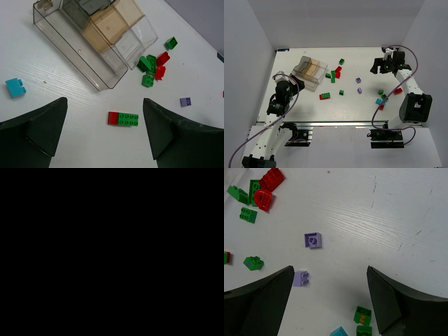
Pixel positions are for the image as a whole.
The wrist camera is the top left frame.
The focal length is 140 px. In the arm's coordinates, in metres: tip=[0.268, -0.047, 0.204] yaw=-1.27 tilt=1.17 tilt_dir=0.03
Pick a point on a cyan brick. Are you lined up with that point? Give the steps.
Cyan brick: at (15, 87)
Where the gripper would land if it went straight down: (62, 107)
Error right in the picture ≈ -0.093 m
Error up in the picture ≈ 0.033 m
Picture right, in the arm's axes = (cos(yaw), sin(yaw)) = (cos(-1.27), sin(-1.27)) = (0.296, -0.955)
Picture up, in the arm's axes = (-sin(yaw), cos(yaw)) = (0.955, 0.296)
Move = error right · picture right + error up · picture up = -0.093 · (0.296, -0.955) + 0.033 · (0.955, 0.296) = (0.004, 0.099) m
New position = tip + move = (0.268, -0.047) + (0.004, 0.099) = (0.272, 0.052) m
Length of the move = √(0.004² + 0.099²) = 0.099 m
Lined up (within 0.02 m)? 0.099 ≥ 0.02, so no
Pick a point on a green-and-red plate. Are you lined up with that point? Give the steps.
Green-and-red plate: at (123, 118)
Where the gripper would land if it went straight down: (62, 107)
Error right in the picture ≈ 0.147 m
Error up in the picture ≈ -0.027 m
Picture right, in the arm's axes = (cos(yaw), sin(yaw)) = (cos(-1.27), sin(-1.27)) = (0.296, -0.955)
Picture up, in the arm's axes = (-sin(yaw), cos(yaw)) = (0.955, 0.296)
Move = error right · picture right + error up · picture up = 0.147 · (0.296, -0.955) + (-0.027) · (0.955, 0.296) = (0.018, -0.148) m
New position = tip + move = (0.268, -0.047) + (0.018, -0.148) = (0.286, -0.195) m
Length of the move = √(0.018² + (-0.148)²) = 0.149 m
Lined up (within 0.02 m)? 0.149 ≥ 0.02, so no
